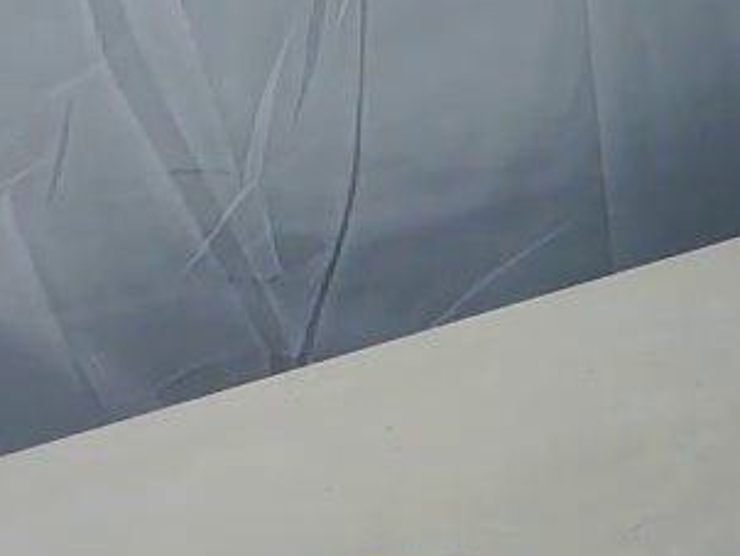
Operator: please estimate depth for the spot at pixel (300, 131)
Measure in m. Tell me briefly.
Robot: Roughly 0.814 m.
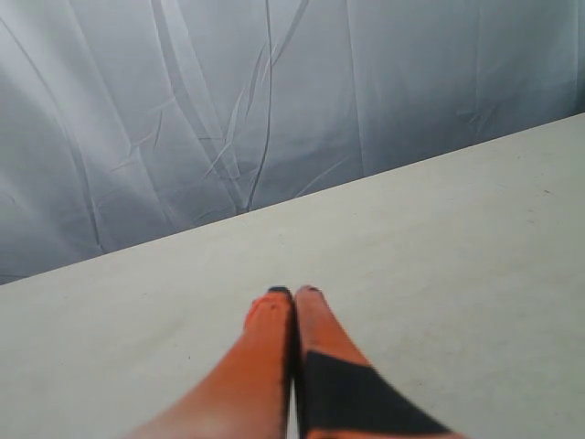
Operator: please estimate depth for the spot at pixel (471, 125)
Measure in m. Tell me briefly.
Robot: Roughly 0.940 m.
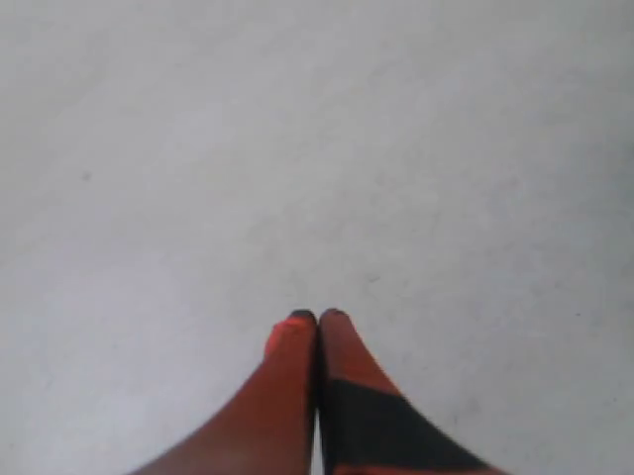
Operator: please estimate depth for the spot at pixel (236, 251)
Measure in m. Tell me briefly.
Robot: Roughly 0.306 m.
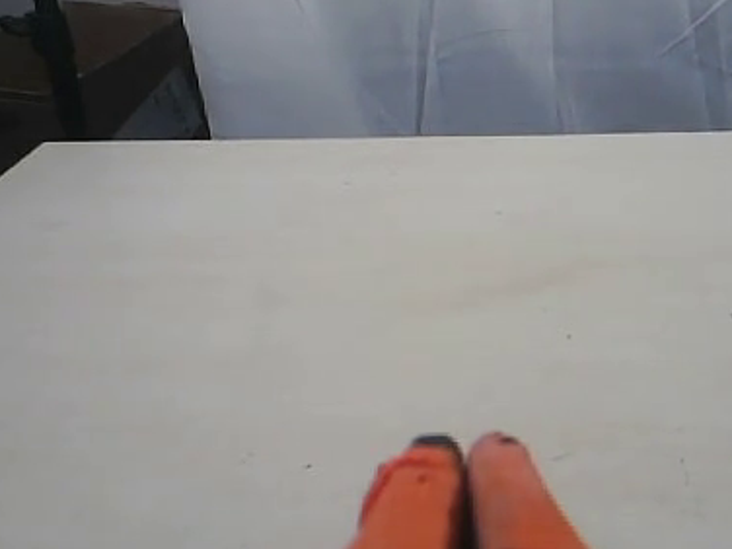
Operator: please estimate depth for the spot at pixel (220, 526)
Measure in m. Tell me briefly.
Robot: Roughly 0.390 m.
